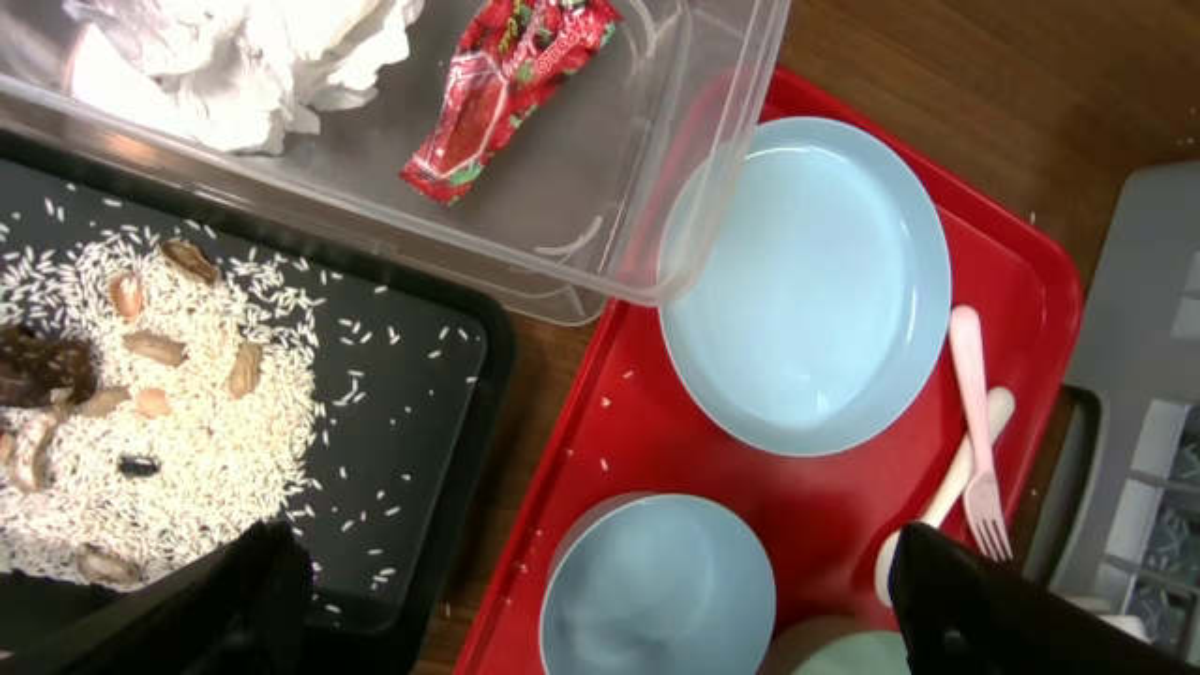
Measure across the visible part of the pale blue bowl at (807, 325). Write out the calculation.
Actual size ~ 18.4 cm
Edge pixels: (743, 441), (894, 154)
Apparent size = sqrt((894 - 743)**2 + (441 - 154)**2) = 324 px
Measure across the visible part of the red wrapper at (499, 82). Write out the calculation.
Actual size ~ 4.4 cm
Edge pixels: (459, 45), (531, 113)
Apparent size = sqrt((531 - 459)**2 + (113 - 45)**2) = 99 px
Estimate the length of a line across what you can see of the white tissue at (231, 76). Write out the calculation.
Actual size ~ 12.5 cm
Edge pixels: (74, 76), (375, 76)
Apparent size = 375 - 74 = 301 px
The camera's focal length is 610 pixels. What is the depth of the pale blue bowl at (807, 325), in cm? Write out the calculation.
Distance from the camera = focal length * actual size / apparent size = 610 * 18.4 / 324 = 34.6 cm
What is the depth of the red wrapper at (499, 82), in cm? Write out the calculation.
Distance from the camera = focal length * actual size / apparent size = 610 * 4.4 / 99 = 27.1 cm
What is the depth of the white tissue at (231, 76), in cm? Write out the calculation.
Distance from the camera = focal length * actual size / apparent size = 610 * 12.5 / 301 = 25.3 cm
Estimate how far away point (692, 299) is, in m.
0.329
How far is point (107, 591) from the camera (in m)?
0.262
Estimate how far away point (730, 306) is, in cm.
33.7
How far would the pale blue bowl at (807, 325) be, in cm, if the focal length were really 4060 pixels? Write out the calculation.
Distance from the camera = focal length * actual size / apparent size = 4060 * 18.4 / 324 = 230.6 cm
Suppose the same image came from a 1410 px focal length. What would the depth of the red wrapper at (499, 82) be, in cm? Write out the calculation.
Distance from the camera = focal length * actual size / apparent size = 1410 * 4.4 / 99 = 62.7 cm
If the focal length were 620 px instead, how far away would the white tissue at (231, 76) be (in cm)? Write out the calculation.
Distance from the camera = focal length * actual size / apparent size = 620 * 12.5 / 301 = 25.7 cm
